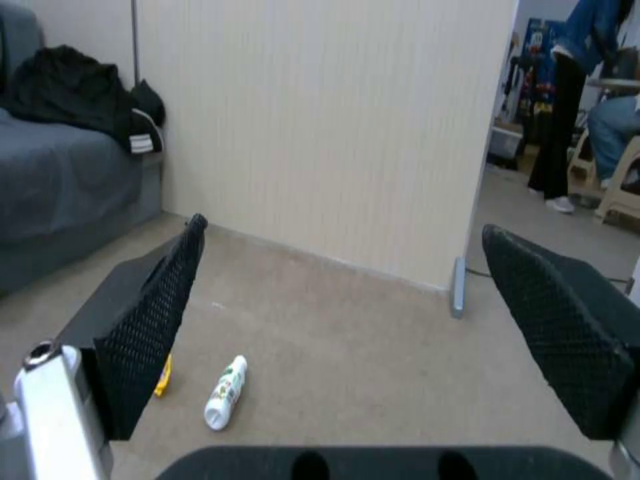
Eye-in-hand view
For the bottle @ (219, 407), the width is 1.8 inches.
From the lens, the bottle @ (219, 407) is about 23.9 inches away.
